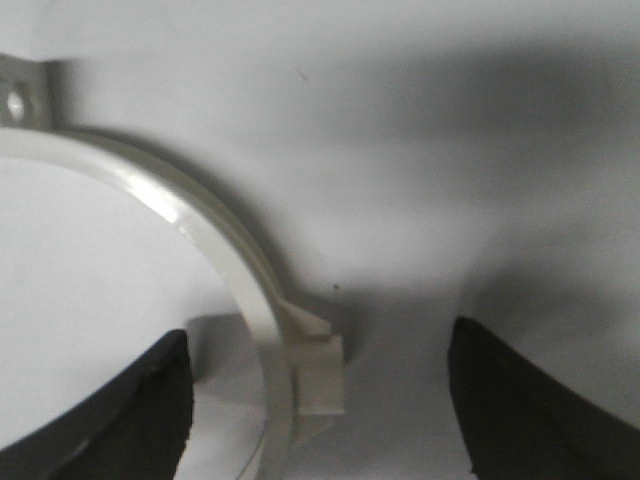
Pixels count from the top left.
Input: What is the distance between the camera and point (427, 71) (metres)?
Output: Somewhere near 0.117 m.
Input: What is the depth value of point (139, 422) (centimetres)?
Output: Around 8.4 cm.
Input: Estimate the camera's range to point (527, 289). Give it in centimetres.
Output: Roughly 12.5 cm from the viewpoint.
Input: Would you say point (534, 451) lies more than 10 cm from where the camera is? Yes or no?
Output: no
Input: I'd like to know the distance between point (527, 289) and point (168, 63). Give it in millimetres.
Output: roughly 104 mm
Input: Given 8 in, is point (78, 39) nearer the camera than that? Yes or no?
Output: yes
